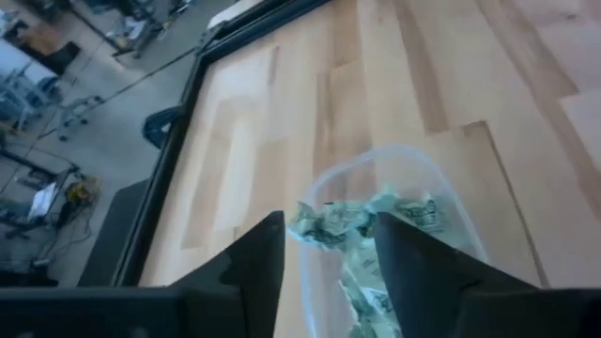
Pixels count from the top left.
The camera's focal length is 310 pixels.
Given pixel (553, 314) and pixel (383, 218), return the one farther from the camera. pixel (383, 218)
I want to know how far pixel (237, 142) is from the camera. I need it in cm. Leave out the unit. 36.1
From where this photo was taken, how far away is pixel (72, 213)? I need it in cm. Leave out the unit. 239.0
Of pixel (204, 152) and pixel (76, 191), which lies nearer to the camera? pixel (204, 152)
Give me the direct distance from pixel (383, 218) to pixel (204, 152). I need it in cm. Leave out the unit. 32.3
